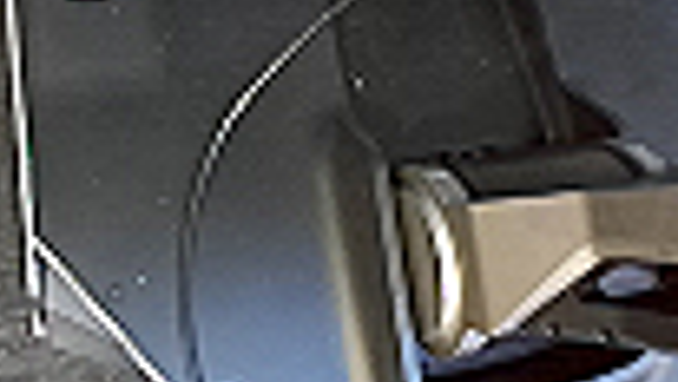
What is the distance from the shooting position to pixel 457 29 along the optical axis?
1.738 feet

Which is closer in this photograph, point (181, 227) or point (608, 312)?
point (608, 312)

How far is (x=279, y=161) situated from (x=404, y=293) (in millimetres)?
126

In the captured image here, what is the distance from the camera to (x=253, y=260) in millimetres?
402

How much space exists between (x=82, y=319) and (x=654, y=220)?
32.9 centimetres

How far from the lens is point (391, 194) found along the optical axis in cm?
39.8

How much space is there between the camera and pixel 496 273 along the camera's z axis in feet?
1.04

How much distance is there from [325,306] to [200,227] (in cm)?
10.1

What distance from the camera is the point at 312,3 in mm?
455

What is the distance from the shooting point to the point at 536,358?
486mm

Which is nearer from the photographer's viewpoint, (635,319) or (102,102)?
(635,319)

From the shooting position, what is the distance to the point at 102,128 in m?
0.39

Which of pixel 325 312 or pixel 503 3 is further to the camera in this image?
pixel 503 3

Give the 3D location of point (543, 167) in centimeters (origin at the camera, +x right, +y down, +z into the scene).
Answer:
(13.3, -1.5, 38.9)

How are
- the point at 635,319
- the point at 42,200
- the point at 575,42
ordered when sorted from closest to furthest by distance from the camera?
1. the point at 635,319
2. the point at 42,200
3. the point at 575,42

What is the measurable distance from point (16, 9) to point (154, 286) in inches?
8.19

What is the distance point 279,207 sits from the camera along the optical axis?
41.4 cm

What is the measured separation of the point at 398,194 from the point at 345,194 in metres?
0.04

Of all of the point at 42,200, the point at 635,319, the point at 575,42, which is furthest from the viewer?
the point at 575,42

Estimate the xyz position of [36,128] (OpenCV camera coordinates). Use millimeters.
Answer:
(-198, -41, 378)

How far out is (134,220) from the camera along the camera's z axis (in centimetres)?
38.5

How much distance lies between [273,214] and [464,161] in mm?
135

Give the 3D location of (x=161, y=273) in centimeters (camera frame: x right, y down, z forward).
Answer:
(-11.6, 5.3, 38.3)
